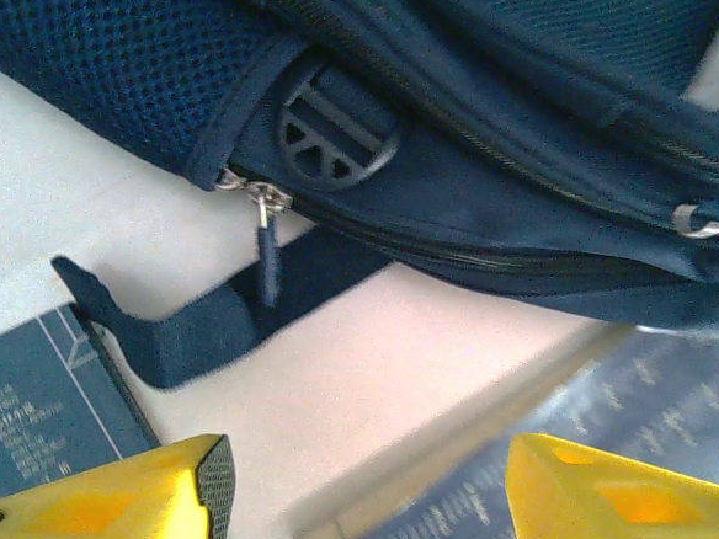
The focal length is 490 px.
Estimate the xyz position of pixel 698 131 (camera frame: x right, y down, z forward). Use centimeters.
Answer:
(8.1, -3.3, 11.5)

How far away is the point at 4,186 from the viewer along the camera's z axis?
0.144m

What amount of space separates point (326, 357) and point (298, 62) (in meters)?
0.091

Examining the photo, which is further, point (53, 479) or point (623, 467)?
point (53, 479)

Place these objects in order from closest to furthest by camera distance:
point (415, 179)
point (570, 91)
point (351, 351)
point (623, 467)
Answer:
point (623, 467) → point (570, 91) → point (415, 179) → point (351, 351)

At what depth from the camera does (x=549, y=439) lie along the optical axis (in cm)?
8.6

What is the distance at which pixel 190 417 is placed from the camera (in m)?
0.153

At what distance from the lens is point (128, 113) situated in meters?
0.127

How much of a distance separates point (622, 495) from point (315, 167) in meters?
0.104

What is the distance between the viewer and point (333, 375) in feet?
0.535

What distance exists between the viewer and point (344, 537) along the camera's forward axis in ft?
0.498

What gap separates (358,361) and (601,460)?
0.097 metres

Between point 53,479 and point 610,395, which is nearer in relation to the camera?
point 53,479

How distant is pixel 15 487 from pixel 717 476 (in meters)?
0.242

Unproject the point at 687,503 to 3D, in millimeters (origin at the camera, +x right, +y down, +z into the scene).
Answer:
(44, 32, 64)

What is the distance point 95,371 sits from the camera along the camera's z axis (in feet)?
0.465

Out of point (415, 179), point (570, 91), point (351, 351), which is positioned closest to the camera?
point (570, 91)

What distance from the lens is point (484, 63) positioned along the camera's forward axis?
122mm

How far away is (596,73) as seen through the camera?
0.114m

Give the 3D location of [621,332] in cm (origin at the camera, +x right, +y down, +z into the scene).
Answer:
(9.9, 2.4, 18.1)

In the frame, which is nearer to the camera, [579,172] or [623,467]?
[623,467]

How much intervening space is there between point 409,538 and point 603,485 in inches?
4.12
